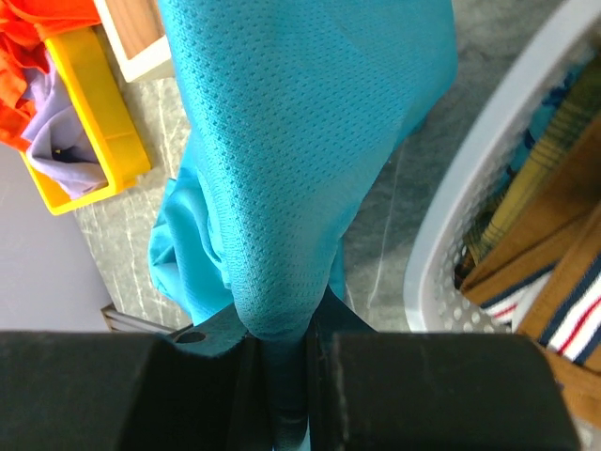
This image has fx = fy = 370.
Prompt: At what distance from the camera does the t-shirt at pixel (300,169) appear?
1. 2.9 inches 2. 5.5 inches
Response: 1

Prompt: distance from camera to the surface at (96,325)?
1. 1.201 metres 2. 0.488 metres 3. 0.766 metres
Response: 3

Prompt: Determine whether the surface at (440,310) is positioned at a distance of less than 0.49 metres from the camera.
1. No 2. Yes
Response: 2

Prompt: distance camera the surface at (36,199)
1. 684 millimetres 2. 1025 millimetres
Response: 1

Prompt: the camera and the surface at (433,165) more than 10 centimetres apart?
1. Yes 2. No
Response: 1

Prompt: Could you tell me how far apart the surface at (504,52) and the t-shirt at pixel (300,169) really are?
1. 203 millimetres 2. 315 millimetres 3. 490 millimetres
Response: 1

